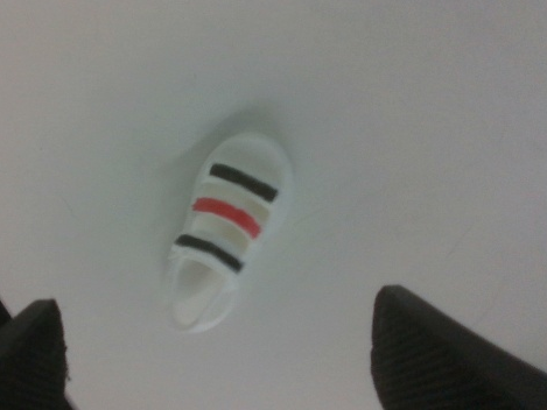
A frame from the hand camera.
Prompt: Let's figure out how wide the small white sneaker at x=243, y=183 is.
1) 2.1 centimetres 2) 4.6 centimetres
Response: 2

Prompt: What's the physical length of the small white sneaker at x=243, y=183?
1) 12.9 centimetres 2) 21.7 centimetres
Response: 1

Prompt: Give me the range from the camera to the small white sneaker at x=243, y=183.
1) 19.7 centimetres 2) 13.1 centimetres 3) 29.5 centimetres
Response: 3

